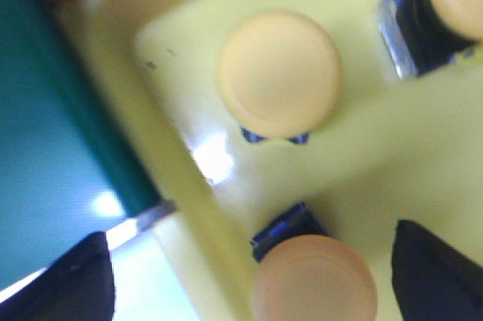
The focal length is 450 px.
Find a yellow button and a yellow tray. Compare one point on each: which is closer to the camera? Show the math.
Yellow button: at (280, 61), depth: about 13.5 cm
Yellow tray: at (439, 149), depth: about 20.6 cm
Depths: 13.5 < 20.6
Answer: yellow button
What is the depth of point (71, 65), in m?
0.152
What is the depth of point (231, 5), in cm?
21.3
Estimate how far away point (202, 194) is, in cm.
20.7
